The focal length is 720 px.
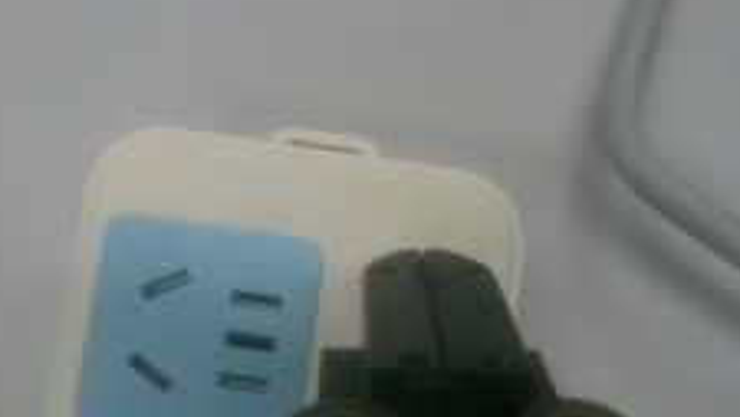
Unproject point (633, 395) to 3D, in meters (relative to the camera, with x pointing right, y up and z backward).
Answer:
(0.052, -0.037, -0.141)

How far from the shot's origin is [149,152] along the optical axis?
11.5 cm

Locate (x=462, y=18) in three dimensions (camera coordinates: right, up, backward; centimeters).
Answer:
(1.9, 3.9, -15.2)

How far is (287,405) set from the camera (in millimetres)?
109

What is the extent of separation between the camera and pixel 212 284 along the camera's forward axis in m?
0.111

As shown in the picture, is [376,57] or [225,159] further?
[376,57]

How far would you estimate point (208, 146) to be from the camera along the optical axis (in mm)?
116

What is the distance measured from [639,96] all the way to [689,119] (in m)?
0.012

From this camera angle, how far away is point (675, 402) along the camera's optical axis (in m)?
0.141

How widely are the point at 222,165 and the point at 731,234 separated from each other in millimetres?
103

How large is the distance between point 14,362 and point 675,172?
0.138 metres

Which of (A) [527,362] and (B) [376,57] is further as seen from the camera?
(B) [376,57]

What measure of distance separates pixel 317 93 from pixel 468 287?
7.1cm

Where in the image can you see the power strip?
[300, 313]

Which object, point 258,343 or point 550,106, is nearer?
point 258,343

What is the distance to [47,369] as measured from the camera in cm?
13.6

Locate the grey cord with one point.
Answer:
(718, 215)

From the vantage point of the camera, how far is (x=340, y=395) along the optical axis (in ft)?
0.267

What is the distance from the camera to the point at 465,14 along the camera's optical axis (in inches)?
5.98
